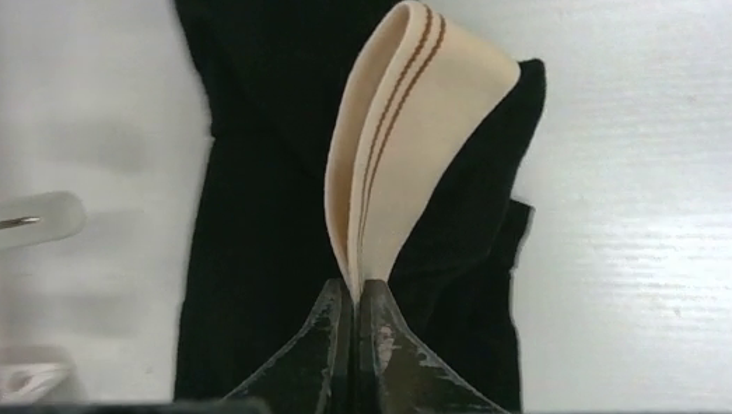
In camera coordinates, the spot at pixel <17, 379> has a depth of 27.3 cm.
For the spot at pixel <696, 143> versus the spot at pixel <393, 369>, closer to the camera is the spot at pixel <393, 369>.
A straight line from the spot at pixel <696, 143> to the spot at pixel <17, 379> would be 29.4 cm long.
